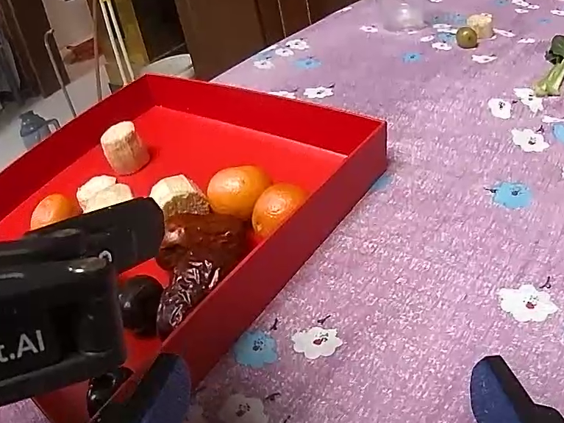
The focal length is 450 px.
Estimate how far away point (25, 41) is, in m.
2.713
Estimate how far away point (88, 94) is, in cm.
271.9
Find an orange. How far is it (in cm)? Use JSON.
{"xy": [280, 201], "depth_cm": 22.1}
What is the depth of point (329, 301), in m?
0.211
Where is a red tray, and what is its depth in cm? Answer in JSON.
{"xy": [198, 128], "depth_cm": 34.0}
